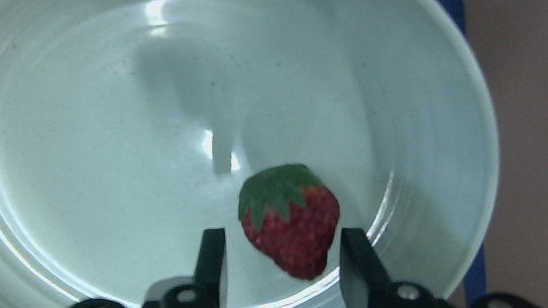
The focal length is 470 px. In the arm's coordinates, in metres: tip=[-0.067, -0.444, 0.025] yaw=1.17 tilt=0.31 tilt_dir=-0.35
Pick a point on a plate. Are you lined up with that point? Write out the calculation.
Plate: at (127, 58)
Going straight down, the gripper lands at: (285, 257)
Offset right in the picture ≈ -0.048 m
Offset up in the picture ≈ 0.063 m
Picture right, in the arm's axes = (cos(yaw), sin(yaw)) = (cos(1.17), sin(1.17)) = (0.390, 0.921)
Picture up, in the arm's axes = (-sin(yaw), cos(yaw)) = (-0.921, 0.390)
Move = offset right · picture right + offset up · picture up = -0.048 · (0.390, 0.921) + 0.063 · (-0.921, 0.390) = (-0.077, -0.020) m
New position = tip + move = (-0.067, -0.444) + (-0.077, -0.020) = (-0.144, -0.464) m
Length of the move = √((-0.077)² + (-0.020)²) = 0.080 m
Lined up (within 0.02 m)? 0.080 ≥ 0.02, so no
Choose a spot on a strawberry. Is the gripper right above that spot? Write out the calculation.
Strawberry: at (289, 214)
Going straight down, the gripper lands at: (285, 257)
Offset right in the picture ≈ 0.001 m
Offset up in the picture ≈ 0.018 m
Picture right, in the arm's axes = (cos(yaw), sin(yaw)) = (cos(1.17), sin(1.17)) = (0.390, 0.921)
Picture up, in the arm's axes = (-sin(yaw), cos(yaw)) = (-0.921, 0.390)
Move = offset right · picture right + offset up · picture up = 0.001 · (0.390, 0.921) + 0.018 · (-0.921, 0.390) = (-0.016, 0.008) m
New position = tip + move = (-0.067, -0.444) + (-0.016, 0.008) = (-0.083, -0.436) m
Length of the move = √((-0.016)² + 0.008²) = 0.018 m
Lined up (within 0.02 m)? 0.018 < 0.02, so yes
